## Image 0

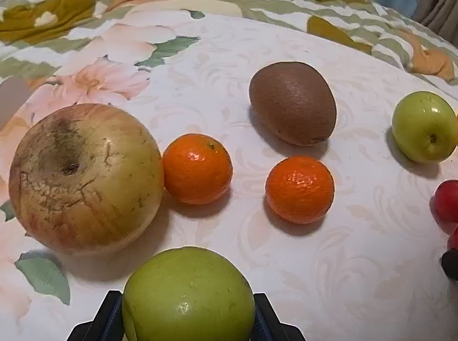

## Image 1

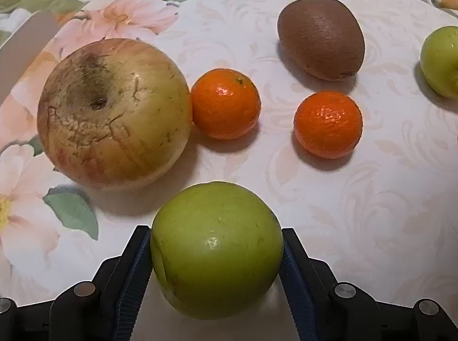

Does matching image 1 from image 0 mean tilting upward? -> No
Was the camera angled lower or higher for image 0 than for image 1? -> Higher
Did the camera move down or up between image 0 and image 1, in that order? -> Down
